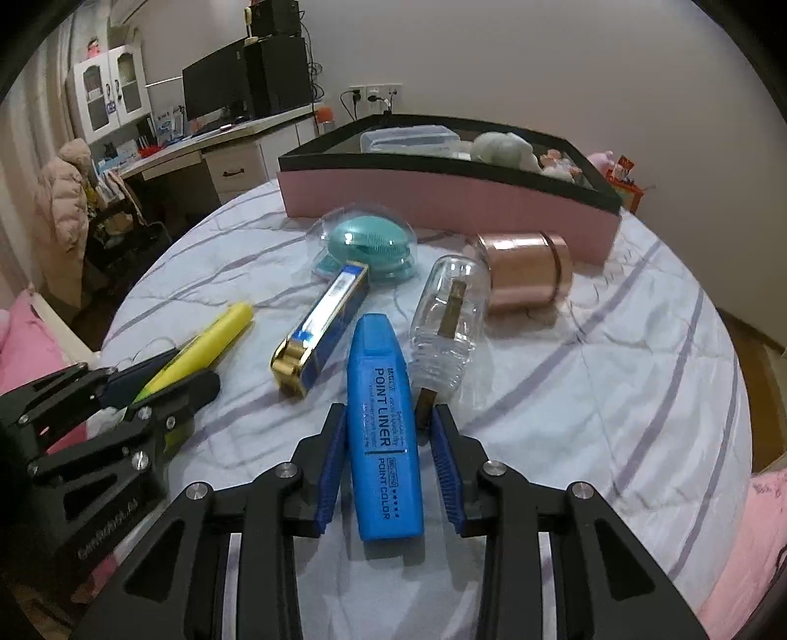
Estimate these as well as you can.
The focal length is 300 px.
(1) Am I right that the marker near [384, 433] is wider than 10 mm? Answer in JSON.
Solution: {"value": true}
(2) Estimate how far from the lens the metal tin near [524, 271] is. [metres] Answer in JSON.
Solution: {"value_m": 0.135}
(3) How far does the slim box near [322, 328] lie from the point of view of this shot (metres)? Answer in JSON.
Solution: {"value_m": 0.137}
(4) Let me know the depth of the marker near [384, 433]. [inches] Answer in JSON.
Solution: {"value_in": 3.9}
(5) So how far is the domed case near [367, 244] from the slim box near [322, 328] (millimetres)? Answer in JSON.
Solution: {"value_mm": 60}
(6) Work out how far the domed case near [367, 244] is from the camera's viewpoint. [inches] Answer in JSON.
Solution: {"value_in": 6.6}
